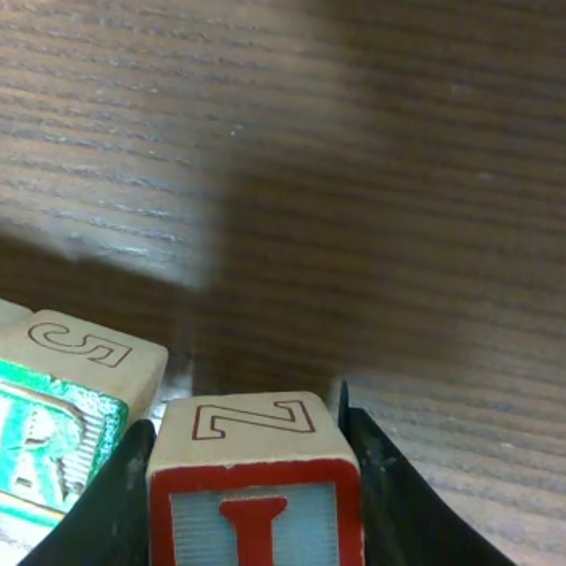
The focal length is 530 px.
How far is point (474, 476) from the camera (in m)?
0.115
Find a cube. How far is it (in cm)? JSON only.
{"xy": [252, 468], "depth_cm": 7.2}
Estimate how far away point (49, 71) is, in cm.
10.8
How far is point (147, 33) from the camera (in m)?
0.106
